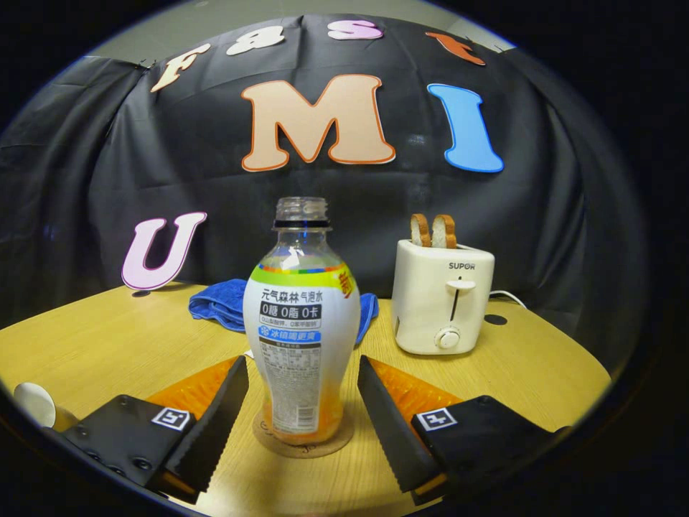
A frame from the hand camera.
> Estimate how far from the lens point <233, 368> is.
4.4 in
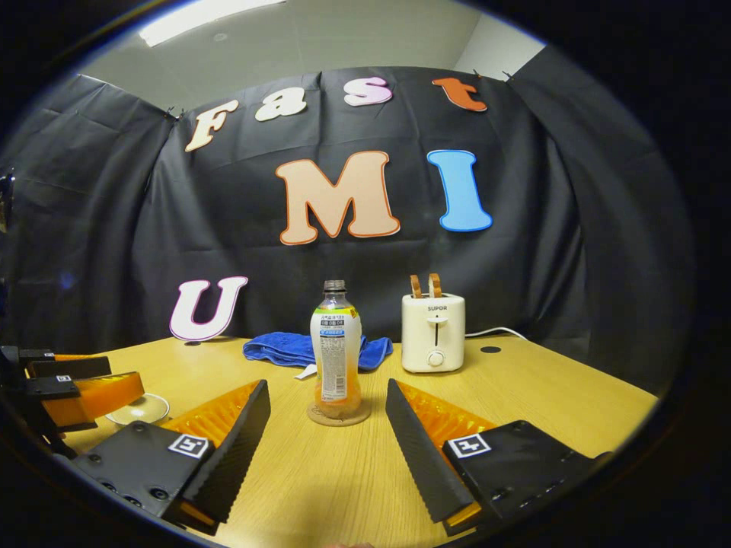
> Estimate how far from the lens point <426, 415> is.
4.0 in
